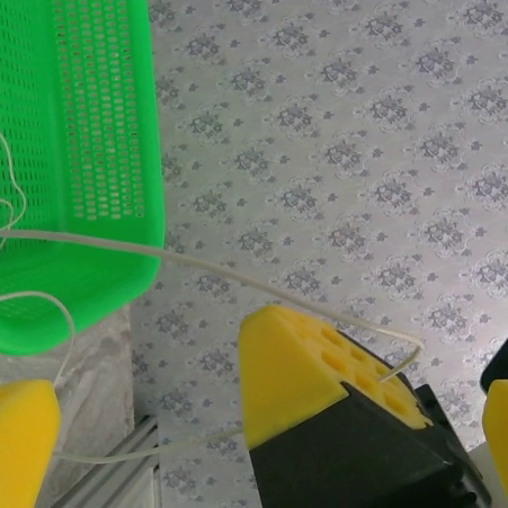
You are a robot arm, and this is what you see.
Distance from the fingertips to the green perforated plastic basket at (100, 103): 410 millimetres.
